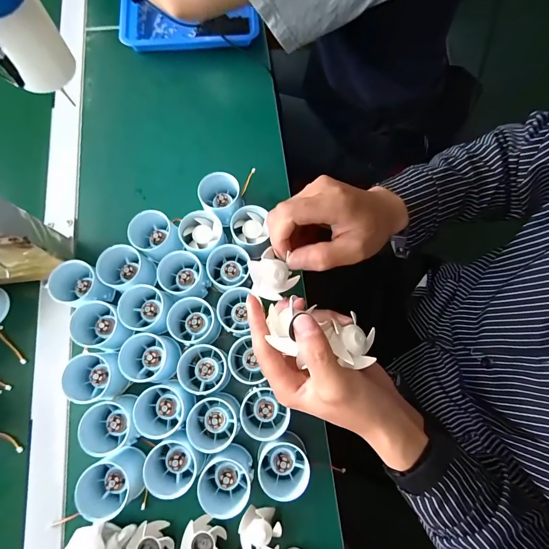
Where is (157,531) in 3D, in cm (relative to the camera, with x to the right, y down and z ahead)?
(-12.4, 27.2, 33.1)

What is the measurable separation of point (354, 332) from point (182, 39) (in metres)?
0.548

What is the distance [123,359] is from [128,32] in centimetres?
51.0

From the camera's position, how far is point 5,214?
1.042 feet

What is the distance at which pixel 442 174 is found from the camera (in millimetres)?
325

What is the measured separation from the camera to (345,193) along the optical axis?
253 mm

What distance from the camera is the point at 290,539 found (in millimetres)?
339

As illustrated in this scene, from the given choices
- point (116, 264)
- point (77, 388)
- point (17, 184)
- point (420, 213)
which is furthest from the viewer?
point (17, 184)

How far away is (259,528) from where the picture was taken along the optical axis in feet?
1.072

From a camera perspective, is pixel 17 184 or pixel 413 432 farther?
pixel 17 184

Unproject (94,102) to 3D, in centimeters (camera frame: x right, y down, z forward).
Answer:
(-28.3, -27.0, 49.3)

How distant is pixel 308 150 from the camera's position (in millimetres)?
657

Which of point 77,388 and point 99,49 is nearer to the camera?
point 77,388

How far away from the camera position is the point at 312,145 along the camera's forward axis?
0.656 m

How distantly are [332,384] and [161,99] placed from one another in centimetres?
50.5

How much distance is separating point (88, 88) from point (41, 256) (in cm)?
30.1

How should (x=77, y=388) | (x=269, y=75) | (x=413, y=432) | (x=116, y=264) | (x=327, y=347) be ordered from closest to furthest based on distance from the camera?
(x=327, y=347) < (x=413, y=432) < (x=77, y=388) < (x=116, y=264) < (x=269, y=75)

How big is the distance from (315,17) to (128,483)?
1.888 ft

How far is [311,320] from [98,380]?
26.5 cm

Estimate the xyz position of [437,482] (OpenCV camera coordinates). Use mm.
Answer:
(136, 174, 262)

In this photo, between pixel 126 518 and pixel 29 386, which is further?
pixel 29 386

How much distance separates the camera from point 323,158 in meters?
0.669

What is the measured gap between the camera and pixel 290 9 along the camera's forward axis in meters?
0.384
